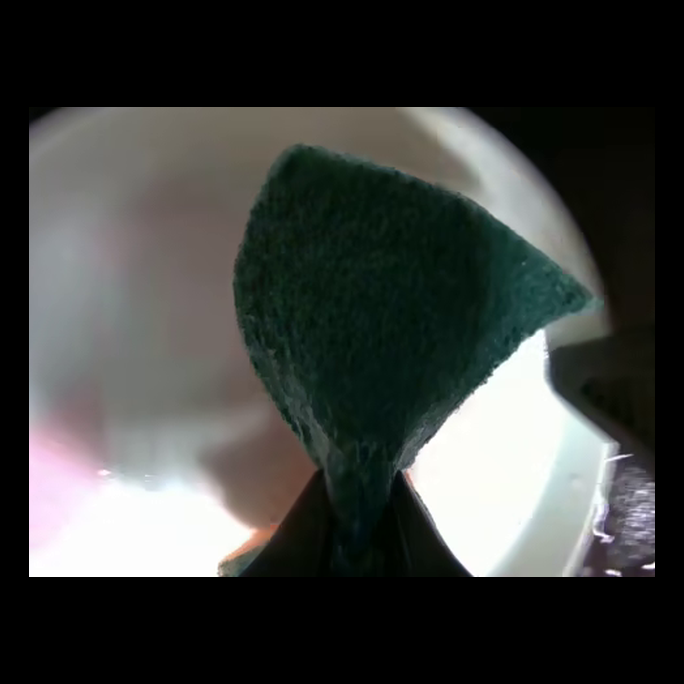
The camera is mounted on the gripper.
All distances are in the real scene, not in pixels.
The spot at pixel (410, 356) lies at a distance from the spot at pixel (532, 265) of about 2.9cm.
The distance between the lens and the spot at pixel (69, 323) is 10.2cm.
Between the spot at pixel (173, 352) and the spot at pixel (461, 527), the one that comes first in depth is the spot at pixel (173, 352).
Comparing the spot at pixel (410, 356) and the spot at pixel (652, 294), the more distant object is the spot at pixel (652, 294).
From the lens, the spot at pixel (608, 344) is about 12.1cm away.
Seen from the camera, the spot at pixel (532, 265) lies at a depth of 7.7cm.
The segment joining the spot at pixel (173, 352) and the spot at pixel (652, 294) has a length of 16.6cm.
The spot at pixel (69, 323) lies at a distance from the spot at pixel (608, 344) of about 14.5cm.
